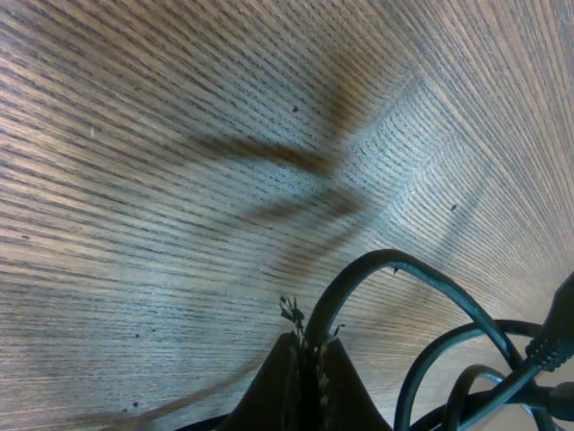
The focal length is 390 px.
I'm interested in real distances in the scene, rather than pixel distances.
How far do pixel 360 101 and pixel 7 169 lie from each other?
86 mm

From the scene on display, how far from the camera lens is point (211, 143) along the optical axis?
0.10m

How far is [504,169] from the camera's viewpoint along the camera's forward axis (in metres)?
0.17

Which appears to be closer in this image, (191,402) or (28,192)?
(28,192)

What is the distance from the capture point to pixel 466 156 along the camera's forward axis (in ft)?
0.51

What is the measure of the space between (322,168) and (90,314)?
7.8 cm

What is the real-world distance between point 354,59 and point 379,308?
0.408 feet

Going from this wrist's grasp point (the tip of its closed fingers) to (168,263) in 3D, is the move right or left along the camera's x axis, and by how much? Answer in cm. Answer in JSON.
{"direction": "left", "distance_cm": 3.9}

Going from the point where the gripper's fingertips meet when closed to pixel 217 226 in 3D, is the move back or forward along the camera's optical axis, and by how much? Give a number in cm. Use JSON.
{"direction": "forward", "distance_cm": 1.9}

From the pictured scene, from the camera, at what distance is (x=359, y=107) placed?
0.11m

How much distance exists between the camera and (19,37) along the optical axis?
68mm

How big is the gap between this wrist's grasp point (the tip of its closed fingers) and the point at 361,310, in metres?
0.09

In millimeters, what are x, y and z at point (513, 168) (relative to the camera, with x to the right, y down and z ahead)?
(109, -23, 179)

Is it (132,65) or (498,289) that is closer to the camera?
(132,65)

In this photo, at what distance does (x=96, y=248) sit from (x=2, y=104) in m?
0.04

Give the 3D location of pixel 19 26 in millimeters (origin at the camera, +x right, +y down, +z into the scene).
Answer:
(-45, -31, 67)

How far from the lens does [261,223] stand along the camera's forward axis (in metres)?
0.12

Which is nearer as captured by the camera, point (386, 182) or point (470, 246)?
point (386, 182)

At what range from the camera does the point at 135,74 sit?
0.262ft

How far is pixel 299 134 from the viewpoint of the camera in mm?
108

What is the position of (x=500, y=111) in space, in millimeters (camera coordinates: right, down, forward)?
(84, -41, 146)

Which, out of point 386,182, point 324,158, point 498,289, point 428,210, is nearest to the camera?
point 324,158

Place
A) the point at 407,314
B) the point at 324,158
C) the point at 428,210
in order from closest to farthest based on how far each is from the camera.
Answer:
the point at 324,158
the point at 428,210
the point at 407,314

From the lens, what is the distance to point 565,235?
0.28m

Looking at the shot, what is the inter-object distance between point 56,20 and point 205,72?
2.8cm

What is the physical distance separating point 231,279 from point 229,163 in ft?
0.15

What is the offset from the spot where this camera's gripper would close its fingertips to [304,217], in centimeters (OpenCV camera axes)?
(0.1, -3.3, 3.4)
